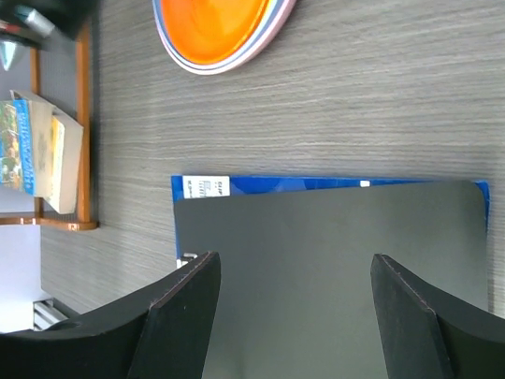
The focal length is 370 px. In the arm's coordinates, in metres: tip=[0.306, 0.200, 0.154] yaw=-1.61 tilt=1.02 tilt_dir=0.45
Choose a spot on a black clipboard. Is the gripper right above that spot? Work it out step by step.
Black clipboard: pixel (327, 312)
Spot straight below the gripper: (407, 242)
Error right in the picture ≈ -0.067 m
Error up in the picture ≈ -0.061 m
Picture right, in the arm's axes = (cos(yaw), sin(yaw)) = (cos(-1.61), sin(-1.61)) = (-0.039, -0.999)
Picture up, in the arm's axes = (-sin(yaw), cos(yaw)) = (0.999, -0.039)
Move = error right × picture right + error up × picture up = -0.067 × (-0.039, -0.999) + (-0.061) × (0.999, -0.039) = (-0.058, 0.069) m
Goal = tip + move = (0.306, 0.200) + (-0.058, 0.069) = (0.248, 0.269) m
Distance to move = √((-0.058)² + 0.069²) = 0.090 m
Lined up (within 0.02 m)? 0.090 ≥ 0.02, so no
